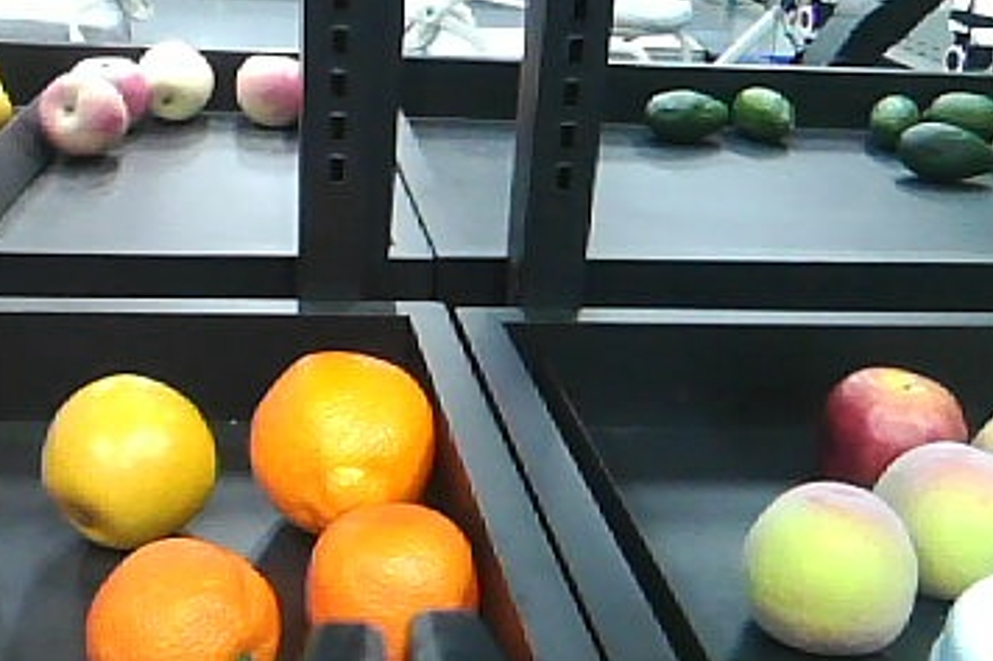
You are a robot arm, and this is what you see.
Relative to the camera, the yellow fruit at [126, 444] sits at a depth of 63.9 cm.
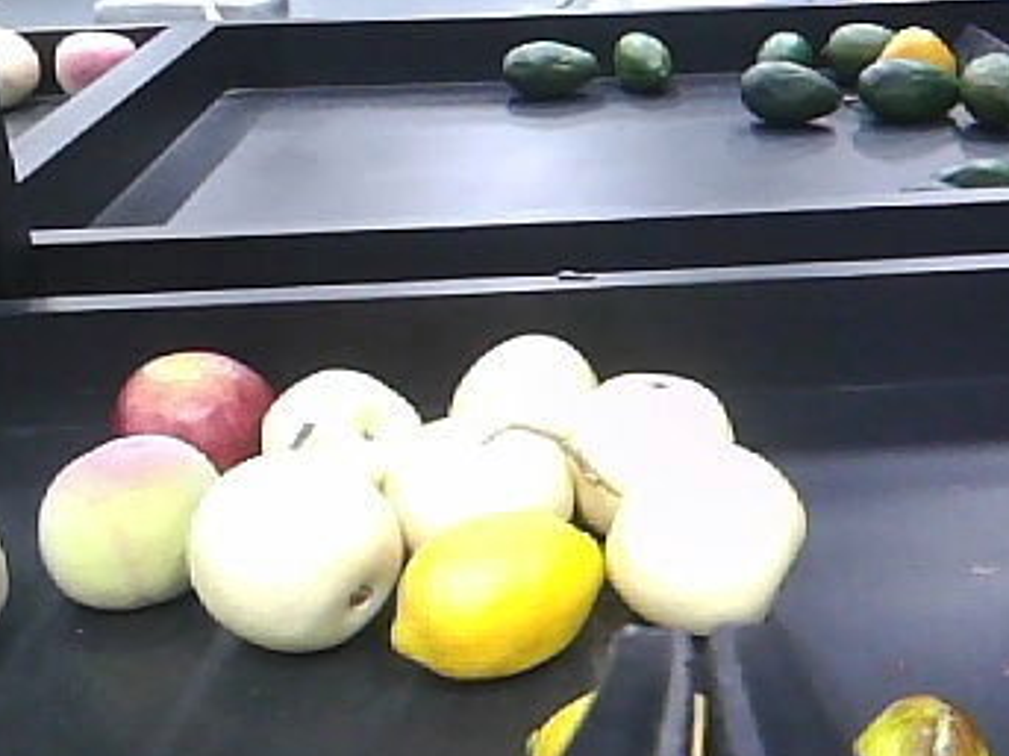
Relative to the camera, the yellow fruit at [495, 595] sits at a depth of 57.4 cm.
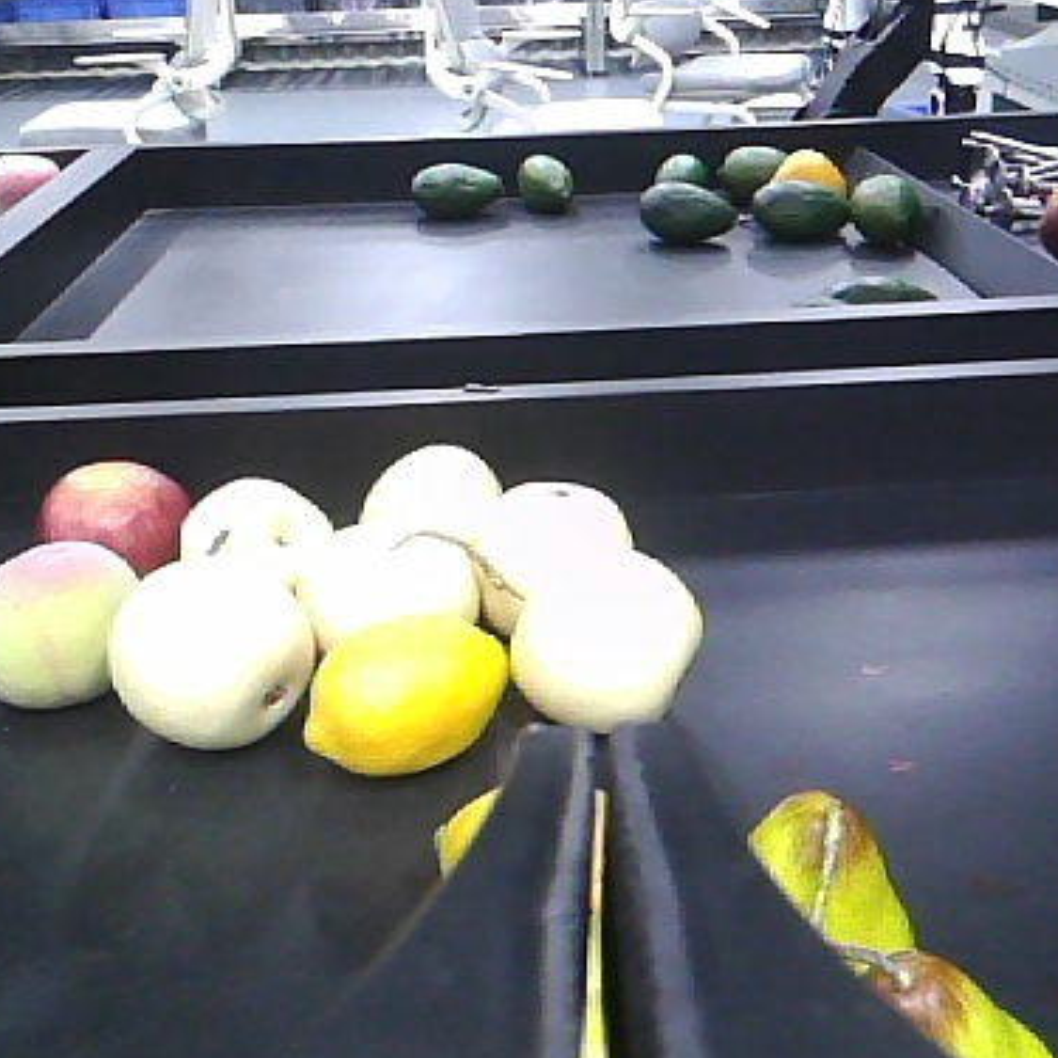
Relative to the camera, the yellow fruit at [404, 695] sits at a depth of 57.4 cm.
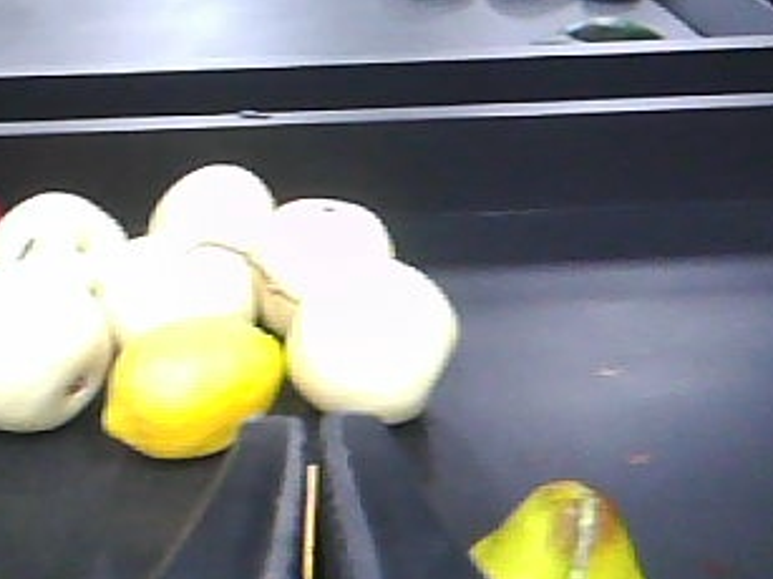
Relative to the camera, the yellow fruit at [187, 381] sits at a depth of 57.5 cm.
